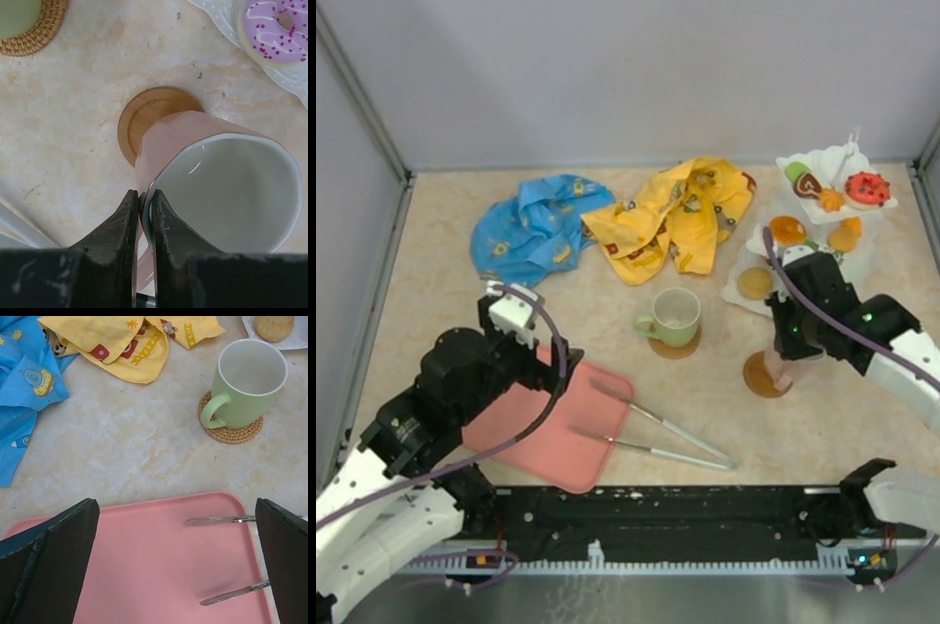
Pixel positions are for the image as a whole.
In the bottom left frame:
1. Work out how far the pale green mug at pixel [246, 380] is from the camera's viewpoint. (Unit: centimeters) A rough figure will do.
about 37 cm
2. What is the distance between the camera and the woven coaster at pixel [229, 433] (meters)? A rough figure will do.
about 0.40 m
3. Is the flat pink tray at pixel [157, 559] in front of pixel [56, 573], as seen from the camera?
no
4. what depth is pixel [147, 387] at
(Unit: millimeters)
about 434 mm
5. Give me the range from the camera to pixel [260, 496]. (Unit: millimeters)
about 366 mm
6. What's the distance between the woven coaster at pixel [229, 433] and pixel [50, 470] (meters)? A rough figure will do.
about 0.26 m
